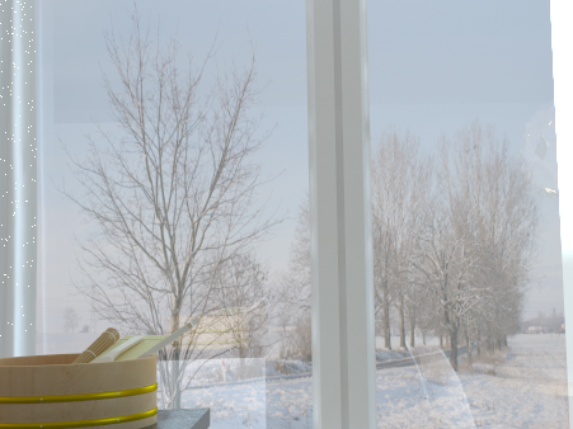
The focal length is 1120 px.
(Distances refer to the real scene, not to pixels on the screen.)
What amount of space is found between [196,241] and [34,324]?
22.2 inches

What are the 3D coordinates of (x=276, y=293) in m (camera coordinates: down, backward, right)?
(0.26, -3.79, -0.03)

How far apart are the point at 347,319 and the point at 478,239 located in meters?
0.52

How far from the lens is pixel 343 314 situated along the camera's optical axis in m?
3.80

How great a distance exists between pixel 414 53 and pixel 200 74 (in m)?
0.73

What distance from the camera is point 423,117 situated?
12.5 ft

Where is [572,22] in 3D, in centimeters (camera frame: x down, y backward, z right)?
(-67, -380, 99)

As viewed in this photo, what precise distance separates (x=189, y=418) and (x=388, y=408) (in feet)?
4.61

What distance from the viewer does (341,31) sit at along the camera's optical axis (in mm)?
3797

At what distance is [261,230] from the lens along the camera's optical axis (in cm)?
380

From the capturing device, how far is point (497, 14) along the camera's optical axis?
381cm

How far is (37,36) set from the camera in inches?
152

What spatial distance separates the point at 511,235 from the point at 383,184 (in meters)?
0.47

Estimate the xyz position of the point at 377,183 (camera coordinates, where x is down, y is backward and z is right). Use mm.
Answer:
(-105, -3797, 310)

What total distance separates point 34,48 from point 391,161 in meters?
1.23

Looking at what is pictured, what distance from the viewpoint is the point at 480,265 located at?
3.77 metres

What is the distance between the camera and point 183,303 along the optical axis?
380cm

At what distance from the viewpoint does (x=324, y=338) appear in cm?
374
